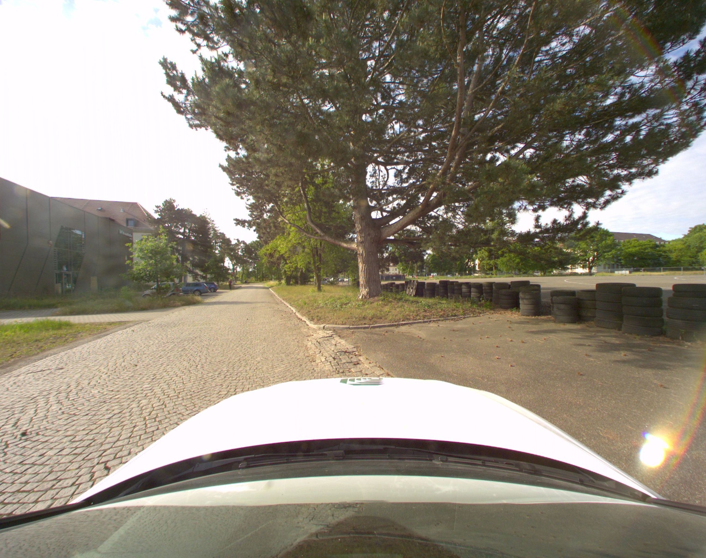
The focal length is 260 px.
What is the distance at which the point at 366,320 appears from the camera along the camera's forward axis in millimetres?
8073

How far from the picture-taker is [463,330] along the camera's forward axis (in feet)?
22.7

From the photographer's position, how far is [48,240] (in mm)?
26013

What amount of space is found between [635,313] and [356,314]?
6979 mm

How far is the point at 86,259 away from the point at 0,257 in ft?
36.7

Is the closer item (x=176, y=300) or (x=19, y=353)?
(x=19, y=353)

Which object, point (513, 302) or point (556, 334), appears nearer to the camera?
point (556, 334)

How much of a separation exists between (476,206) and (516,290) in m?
7.48

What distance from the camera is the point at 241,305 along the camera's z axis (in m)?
15.9

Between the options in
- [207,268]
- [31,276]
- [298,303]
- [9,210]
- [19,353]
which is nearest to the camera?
[19,353]

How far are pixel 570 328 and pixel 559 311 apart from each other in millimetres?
1115

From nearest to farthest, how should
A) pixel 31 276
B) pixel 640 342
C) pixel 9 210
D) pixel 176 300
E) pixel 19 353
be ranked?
pixel 640 342, pixel 19 353, pixel 176 300, pixel 9 210, pixel 31 276

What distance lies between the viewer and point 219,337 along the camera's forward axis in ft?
23.2

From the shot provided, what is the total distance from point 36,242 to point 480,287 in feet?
125

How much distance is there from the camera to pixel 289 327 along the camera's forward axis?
8323 mm

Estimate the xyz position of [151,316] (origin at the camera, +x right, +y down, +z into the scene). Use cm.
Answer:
(-943, 177, 1204)

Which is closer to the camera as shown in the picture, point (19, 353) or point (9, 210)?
point (19, 353)

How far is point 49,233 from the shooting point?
26.3m

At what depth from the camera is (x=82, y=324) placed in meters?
9.83

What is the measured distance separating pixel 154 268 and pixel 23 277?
16.0 metres

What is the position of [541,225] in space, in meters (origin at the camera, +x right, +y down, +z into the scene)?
(7.87, -2.20, 11.31)

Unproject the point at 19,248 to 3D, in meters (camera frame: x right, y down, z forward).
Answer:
(-29.18, -2.50, 22.76)

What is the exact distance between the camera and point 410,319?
8.45m
